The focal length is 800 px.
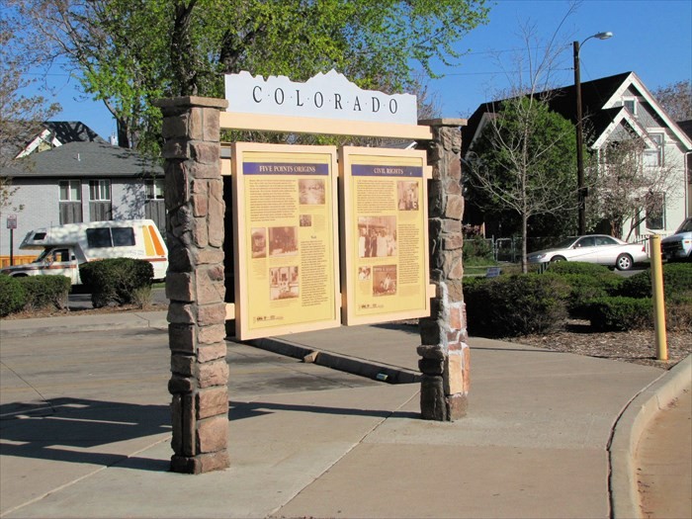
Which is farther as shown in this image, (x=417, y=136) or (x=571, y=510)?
(x=417, y=136)

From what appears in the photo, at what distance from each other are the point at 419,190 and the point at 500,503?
9.80 feet

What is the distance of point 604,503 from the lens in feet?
16.7

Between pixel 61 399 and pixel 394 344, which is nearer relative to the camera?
pixel 61 399

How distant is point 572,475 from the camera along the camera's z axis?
5.66m

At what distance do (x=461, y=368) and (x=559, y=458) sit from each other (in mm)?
1378

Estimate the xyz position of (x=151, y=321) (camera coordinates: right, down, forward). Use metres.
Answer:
(-4.02, 1.29, 16.52)

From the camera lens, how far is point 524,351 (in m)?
11.1

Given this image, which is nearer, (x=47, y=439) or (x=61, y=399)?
(x=47, y=439)

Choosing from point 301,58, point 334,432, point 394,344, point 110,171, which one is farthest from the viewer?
point 110,171

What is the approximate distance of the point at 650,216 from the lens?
39.0 metres

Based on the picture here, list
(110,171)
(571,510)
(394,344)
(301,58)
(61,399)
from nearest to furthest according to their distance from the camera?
(571,510)
(61,399)
(394,344)
(301,58)
(110,171)

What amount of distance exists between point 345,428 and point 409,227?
1885mm

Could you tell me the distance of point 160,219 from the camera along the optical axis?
138 ft

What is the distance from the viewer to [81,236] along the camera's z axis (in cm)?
2825

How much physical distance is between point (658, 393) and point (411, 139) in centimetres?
374

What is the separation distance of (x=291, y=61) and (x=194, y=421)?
625 inches

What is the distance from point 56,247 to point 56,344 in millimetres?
13554

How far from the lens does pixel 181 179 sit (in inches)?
220

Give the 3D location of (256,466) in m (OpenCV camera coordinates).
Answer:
(-0.67, 1.56, 6.02)

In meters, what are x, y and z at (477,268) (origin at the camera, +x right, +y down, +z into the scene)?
(5.44, 0.37, 32.94)

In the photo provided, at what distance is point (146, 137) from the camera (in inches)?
872

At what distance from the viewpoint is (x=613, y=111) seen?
40.2 m
